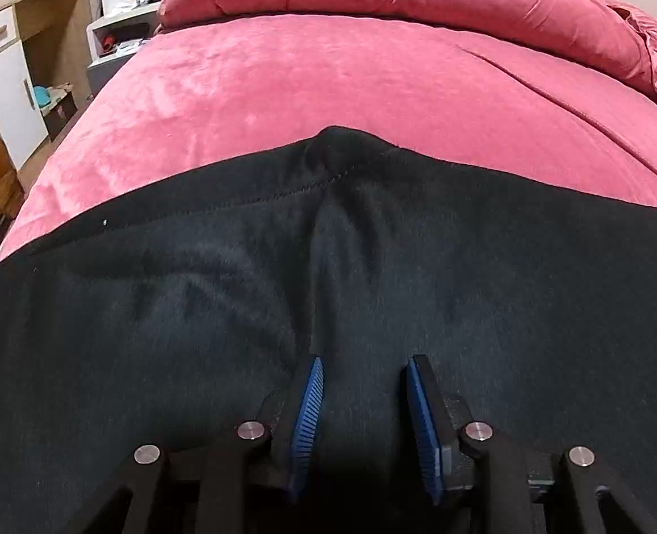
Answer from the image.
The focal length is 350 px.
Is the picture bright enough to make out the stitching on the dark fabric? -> Yes, the lighting is good enough for the line of stitching to be seen.
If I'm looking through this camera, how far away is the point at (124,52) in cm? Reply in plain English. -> That's 112.1 cm.
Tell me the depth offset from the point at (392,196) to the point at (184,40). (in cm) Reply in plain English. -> Around 28.0 cm deeper.
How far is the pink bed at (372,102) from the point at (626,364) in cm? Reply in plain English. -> Roughly 25.3 cm.
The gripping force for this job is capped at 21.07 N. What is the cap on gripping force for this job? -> The gripping force is capped at 21.07 N.
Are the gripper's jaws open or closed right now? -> Open
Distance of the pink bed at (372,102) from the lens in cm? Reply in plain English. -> Roughly 25.9 cm.
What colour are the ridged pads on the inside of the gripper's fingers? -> Blue
